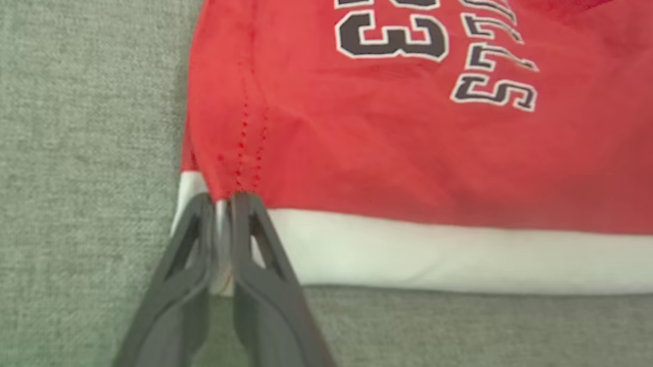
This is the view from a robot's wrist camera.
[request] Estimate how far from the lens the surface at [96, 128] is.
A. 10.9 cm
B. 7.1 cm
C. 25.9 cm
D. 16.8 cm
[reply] A. 10.9 cm
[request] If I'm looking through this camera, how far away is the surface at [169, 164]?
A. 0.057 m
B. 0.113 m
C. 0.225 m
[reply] B. 0.113 m
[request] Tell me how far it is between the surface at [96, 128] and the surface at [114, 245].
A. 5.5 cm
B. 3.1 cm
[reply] B. 3.1 cm
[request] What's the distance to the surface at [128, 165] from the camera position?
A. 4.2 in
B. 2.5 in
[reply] A. 4.2 in
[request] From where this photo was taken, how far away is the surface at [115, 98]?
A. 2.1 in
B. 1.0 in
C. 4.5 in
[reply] C. 4.5 in
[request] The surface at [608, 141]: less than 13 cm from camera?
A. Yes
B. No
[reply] B. No
